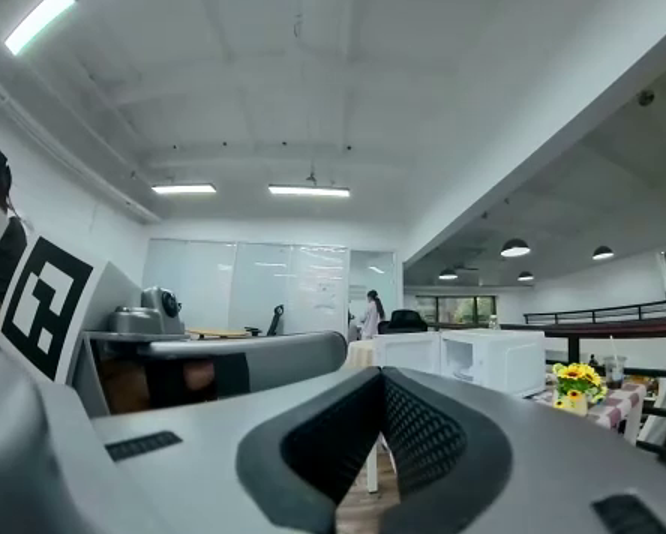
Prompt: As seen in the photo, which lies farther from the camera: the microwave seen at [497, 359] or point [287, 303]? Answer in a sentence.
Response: Of the microwave seen at [497, 359] and point [287, 303], the one farther from the camera is point [287, 303].

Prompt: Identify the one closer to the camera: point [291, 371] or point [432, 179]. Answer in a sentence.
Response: In the comparison between point [291, 371] and point [432, 179], the closer to the camera is point [291, 371].

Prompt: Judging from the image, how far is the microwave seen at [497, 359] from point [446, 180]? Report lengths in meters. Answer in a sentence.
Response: The actual distance between the microwave seen at [497, 359] and point [446, 180] is close to 2.43 meters.

